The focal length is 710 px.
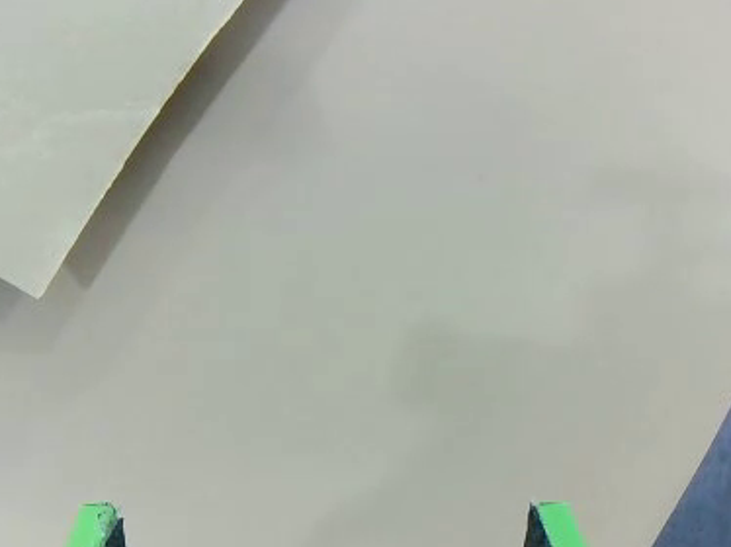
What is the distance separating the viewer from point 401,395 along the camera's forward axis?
0.34m

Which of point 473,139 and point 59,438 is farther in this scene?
point 473,139

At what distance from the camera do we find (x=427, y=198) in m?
0.35

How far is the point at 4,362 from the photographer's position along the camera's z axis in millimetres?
320

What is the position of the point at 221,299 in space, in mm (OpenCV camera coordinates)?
(-69, 12, 334)

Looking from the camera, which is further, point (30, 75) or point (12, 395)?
point (12, 395)

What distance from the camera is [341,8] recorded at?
13.98 inches

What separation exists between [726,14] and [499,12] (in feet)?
0.50

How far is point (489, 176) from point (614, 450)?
0.515 feet

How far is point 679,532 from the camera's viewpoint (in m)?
1.23

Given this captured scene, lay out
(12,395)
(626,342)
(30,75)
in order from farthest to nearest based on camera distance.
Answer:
(626,342)
(12,395)
(30,75)

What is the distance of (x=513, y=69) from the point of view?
14.24 inches

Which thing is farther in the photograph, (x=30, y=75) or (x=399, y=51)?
(x=399, y=51)

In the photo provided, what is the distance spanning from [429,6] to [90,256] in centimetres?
21.7

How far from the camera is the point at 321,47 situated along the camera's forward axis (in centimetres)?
35.2

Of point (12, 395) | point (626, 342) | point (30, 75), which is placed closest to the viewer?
point (30, 75)

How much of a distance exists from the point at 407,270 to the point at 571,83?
139mm

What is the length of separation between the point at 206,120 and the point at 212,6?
58 mm

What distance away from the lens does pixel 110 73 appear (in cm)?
29.2

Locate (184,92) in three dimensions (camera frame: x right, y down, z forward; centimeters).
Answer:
(-9.1, -9.2, 34.2)

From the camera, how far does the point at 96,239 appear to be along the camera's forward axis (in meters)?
0.33

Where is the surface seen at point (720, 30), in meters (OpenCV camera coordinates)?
(0.216, -0.154, 0.381)

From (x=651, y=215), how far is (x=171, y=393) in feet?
0.88
